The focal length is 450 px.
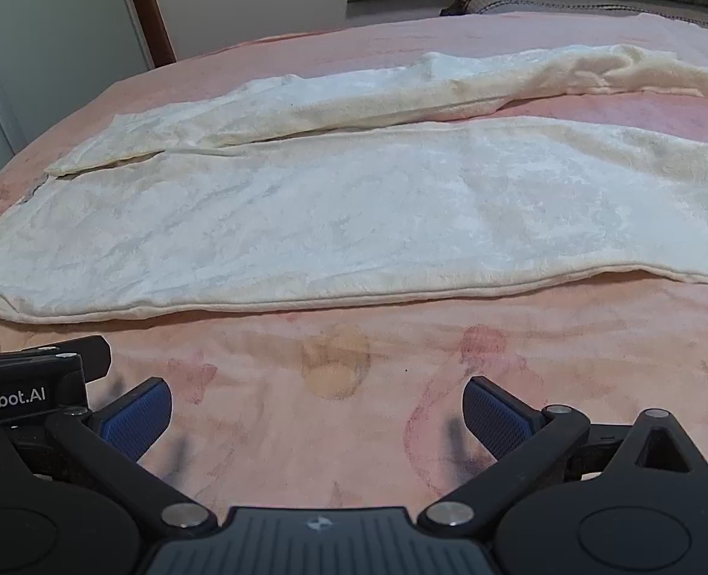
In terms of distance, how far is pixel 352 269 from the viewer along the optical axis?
0.242 m

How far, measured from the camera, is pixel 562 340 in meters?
0.189

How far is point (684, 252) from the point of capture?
20.6cm

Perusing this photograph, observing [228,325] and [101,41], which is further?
[101,41]

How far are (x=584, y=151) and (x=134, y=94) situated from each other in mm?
688

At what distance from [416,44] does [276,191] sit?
404 millimetres

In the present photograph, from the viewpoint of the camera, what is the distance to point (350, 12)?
4.566ft

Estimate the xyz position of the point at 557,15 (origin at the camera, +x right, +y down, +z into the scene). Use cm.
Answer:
(38.0, -48.8, 65.6)

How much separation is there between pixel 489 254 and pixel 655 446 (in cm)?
16.7

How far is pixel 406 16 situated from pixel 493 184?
4.544ft

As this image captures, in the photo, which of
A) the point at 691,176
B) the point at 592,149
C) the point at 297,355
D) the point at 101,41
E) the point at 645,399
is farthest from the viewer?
the point at 101,41

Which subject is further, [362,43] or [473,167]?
[362,43]

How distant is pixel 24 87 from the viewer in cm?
90.9

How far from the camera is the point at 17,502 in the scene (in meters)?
0.048

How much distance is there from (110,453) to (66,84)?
145.1 cm

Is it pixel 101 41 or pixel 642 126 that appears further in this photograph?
pixel 101 41

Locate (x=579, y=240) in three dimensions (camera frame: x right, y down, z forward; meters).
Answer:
(0.124, -0.025, 0.226)

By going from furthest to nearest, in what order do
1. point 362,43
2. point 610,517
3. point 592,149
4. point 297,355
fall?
point 362,43, point 592,149, point 297,355, point 610,517

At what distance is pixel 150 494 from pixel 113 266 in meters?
0.272

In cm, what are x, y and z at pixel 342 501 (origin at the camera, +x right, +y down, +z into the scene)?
(-0.3, 8.1, 15.8)

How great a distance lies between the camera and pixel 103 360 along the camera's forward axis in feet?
0.571

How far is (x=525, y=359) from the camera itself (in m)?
0.188

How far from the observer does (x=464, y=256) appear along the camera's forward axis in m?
0.239
